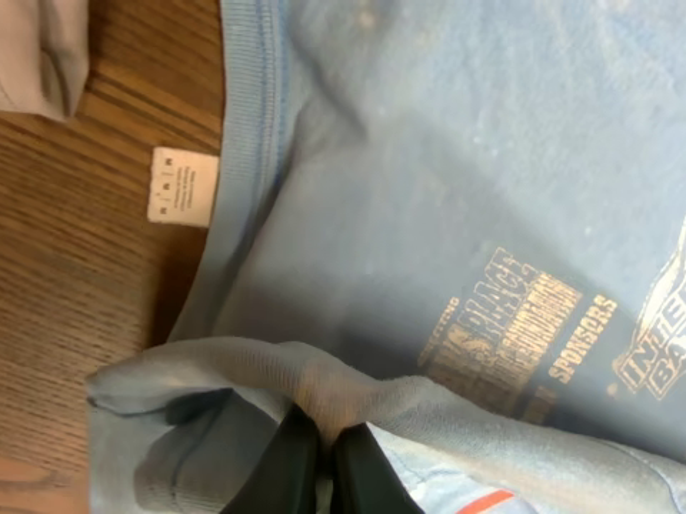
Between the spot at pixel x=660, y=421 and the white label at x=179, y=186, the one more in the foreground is the white label at x=179, y=186.
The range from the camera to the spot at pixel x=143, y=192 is 0.165 m.
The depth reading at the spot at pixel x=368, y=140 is 0.174 m.
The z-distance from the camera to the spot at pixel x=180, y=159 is 0.164 m.
